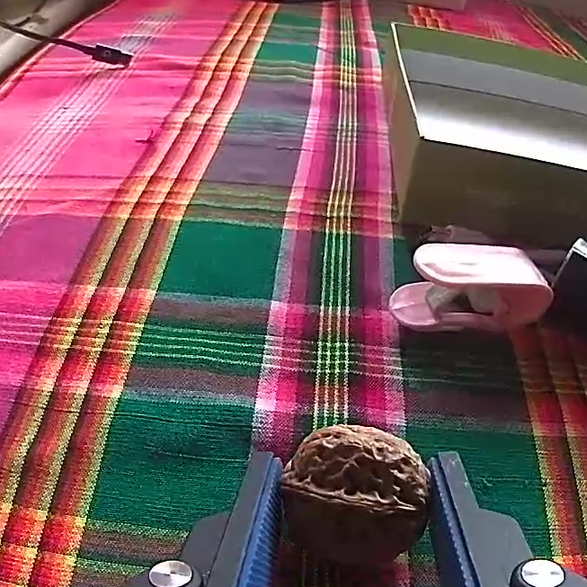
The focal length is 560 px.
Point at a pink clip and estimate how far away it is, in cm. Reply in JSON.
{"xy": [480, 288], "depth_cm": 15.9}
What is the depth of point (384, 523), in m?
0.10
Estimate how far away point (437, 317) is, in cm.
16.3
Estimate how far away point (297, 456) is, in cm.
11.2
